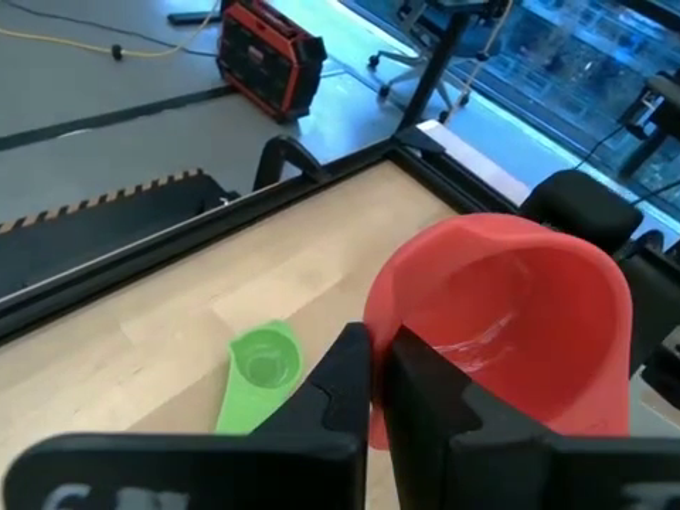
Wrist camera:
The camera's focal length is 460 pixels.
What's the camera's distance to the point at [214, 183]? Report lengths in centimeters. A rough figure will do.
Somewhere near 170 cm.
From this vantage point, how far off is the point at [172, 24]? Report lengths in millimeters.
Looks like 2643 mm.
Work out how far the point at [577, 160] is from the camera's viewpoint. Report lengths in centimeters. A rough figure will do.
Somewhere near 284 cm.
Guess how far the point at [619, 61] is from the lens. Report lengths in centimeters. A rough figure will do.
Maybe 265 cm.
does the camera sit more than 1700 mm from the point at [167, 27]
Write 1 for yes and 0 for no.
1
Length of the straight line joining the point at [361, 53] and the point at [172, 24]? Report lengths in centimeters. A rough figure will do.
It comes to 116 cm.
